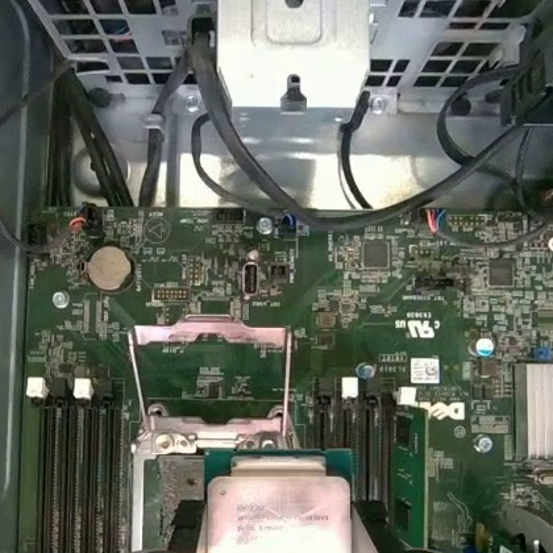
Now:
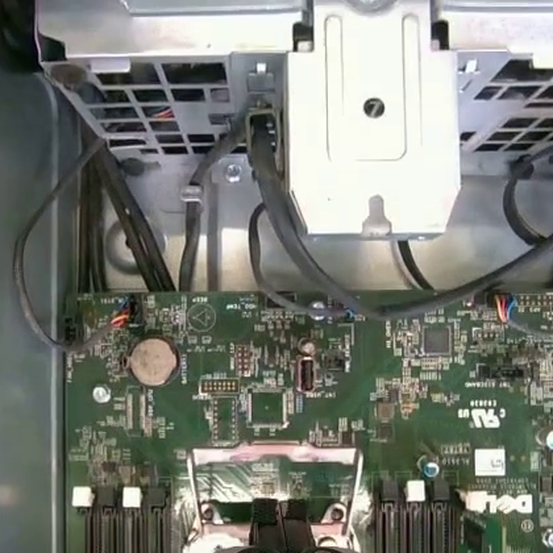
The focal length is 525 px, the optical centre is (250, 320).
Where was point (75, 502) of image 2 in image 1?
[29, 393]
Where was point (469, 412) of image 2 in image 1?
[405, 323]
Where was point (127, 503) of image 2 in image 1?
[78, 394]
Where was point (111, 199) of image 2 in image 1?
[77, 123]
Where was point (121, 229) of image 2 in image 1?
[87, 154]
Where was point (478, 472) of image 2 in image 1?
[414, 379]
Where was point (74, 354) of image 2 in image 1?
[37, 262]
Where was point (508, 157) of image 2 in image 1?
[447, 95]
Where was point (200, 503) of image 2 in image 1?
[149, 403]
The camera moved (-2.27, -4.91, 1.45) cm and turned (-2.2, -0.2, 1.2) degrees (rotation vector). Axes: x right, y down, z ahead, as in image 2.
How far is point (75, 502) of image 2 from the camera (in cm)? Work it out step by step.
In image 1: (29, 393)
Lens distortion: small
Corrected for the turn = (29, 393) rotated by (2.2, 0.2, -1.2) degrees = (34, 377)
Parallax in y = 377 − 502 = -125 px
Pixels from centre = 377 − 320 = 57 px
Depth = (focal length × move down − pixels from centre × move ahead) / parallax = (525 × (-4.91) − 57 × 1.45) / (-125) = (-2577.75 − 82.65) / (-125) = -2660.4 / (-125) = 21.3 cm
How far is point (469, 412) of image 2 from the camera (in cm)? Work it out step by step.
In image 1: (405, 323)
Lens distortion: small
Corrected for the turn = (405, 323) rotated by (2.2, 0.2, -1.2) degrees = (407, 300)
Parallax in y = 300 − 412 = -112 px
Pixels from centre = 300 − 320 = -20 px
Depth = (focal length × move down − pixels from centre × move ahead) / parallax = (525 × (-4.91) − (-20) × 1.45) / (-112) = (-2577.75 − (-29)) / (-112) = -2548.75 / (-112) = 22.8 cm
